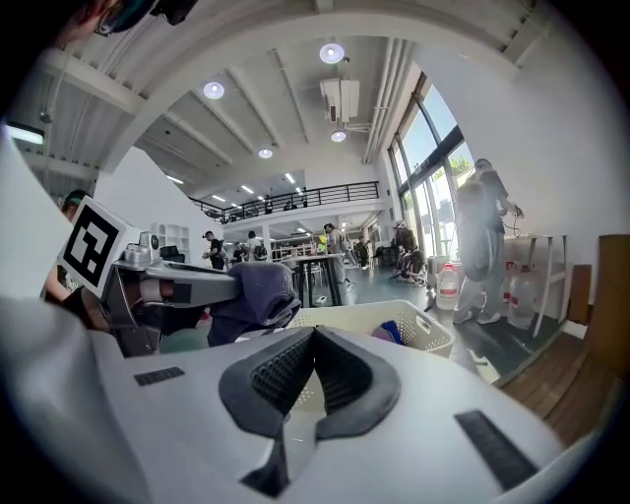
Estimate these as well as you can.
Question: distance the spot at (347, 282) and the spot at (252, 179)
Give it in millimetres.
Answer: Roughly 6114 millimetres

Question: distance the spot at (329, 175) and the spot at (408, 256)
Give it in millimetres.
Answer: Roughly 4943 millimetres

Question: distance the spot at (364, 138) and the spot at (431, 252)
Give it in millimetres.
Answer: Roughly 5350 millimetres

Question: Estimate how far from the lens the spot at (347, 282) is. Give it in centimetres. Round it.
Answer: Roughly 346 centimetres

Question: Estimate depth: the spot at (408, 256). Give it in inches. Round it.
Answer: Roughly 103 inches

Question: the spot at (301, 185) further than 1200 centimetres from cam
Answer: No

